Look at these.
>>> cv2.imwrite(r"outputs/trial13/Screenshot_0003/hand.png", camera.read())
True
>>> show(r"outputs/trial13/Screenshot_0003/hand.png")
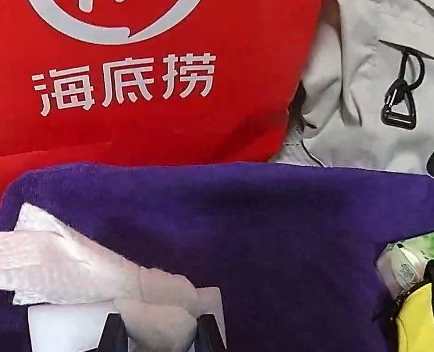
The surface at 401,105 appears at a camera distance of 0.24 m.
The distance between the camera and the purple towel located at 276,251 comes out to 0.21 m.
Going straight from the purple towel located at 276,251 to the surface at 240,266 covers 0.03 m.
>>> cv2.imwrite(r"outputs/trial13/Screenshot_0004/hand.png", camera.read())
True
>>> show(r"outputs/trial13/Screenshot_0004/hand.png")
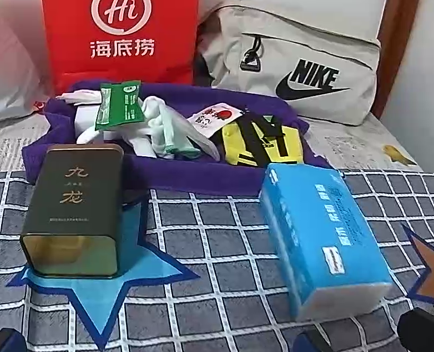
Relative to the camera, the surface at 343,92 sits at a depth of 0.58 m.
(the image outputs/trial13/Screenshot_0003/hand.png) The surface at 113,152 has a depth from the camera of 0.20 m.
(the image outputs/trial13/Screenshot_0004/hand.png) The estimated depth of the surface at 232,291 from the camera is 0.30 m.
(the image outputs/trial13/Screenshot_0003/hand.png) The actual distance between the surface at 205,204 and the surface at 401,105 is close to 0.17 m.
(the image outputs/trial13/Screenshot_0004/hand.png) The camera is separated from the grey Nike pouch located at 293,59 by 0.54 m.
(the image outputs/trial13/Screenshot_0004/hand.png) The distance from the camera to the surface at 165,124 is 0.38 m.
